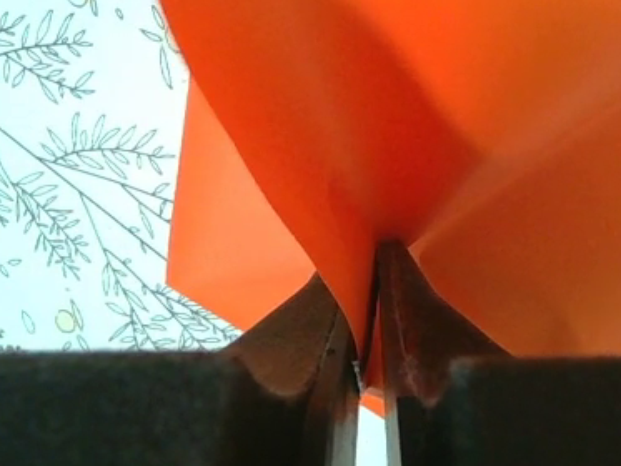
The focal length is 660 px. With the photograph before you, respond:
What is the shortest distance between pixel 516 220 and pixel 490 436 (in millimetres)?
128

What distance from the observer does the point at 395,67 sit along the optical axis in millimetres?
150

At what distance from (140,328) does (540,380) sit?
0.601ft

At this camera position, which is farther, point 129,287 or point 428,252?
point 129,287

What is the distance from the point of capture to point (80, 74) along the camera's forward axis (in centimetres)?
18.9

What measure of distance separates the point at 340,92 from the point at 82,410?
12.5cm

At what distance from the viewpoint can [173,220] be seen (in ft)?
0.622

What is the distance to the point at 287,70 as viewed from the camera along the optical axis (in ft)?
0.501

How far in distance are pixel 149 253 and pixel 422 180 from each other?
3.41 inches

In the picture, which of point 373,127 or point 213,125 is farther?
point 213,125

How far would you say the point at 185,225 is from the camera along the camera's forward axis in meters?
0.188

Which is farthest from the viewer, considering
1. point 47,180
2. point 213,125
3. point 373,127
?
point 47,180

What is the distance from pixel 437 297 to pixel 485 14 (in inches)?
2.84

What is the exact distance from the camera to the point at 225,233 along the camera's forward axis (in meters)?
0.183

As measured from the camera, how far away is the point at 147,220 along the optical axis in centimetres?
19.4

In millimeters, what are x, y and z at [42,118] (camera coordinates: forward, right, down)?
(197, -78, -34)

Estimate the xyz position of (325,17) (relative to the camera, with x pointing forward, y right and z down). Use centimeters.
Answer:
(15.0, 0.3, -5.1)

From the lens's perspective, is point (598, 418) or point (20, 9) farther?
point (20, 9)

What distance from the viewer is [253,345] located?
8.7 centimetres

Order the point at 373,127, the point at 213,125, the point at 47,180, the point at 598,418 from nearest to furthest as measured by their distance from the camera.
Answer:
the point at 598,418, the point at 373,127, the point at 213,125, the point at 47,180

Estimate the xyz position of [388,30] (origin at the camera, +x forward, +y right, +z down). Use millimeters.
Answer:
(148, 18, -47)

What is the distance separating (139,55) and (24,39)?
0.125ft

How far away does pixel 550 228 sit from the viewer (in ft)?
0.491
